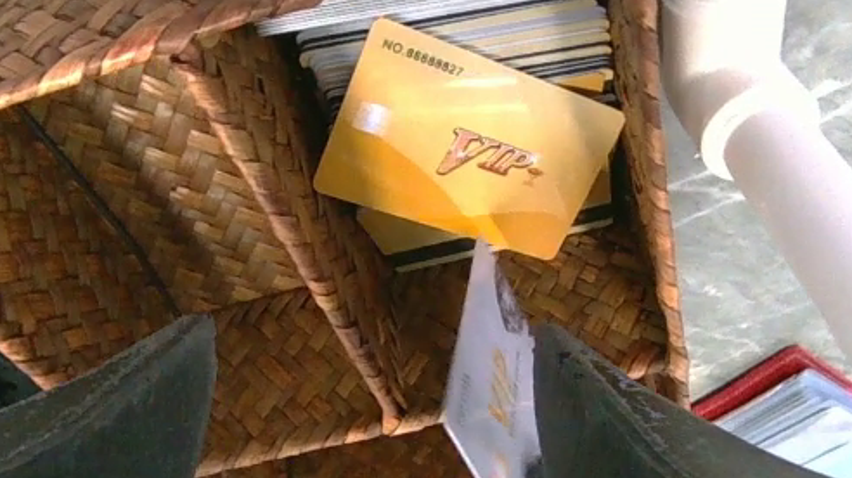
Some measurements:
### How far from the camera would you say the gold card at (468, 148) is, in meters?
It's roughly 0.226 m from the lens.

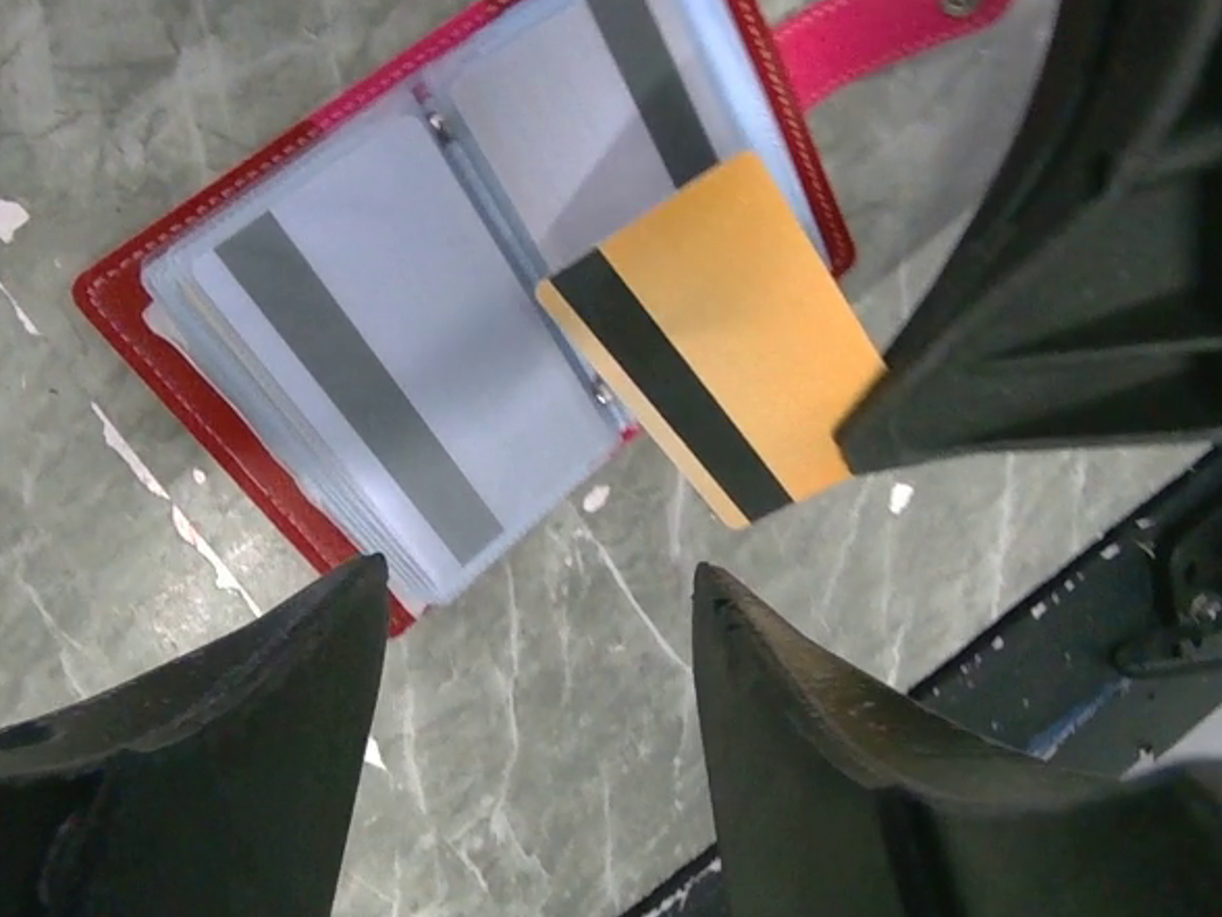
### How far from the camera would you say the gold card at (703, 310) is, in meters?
It's roughly 0.187 m from the lens.

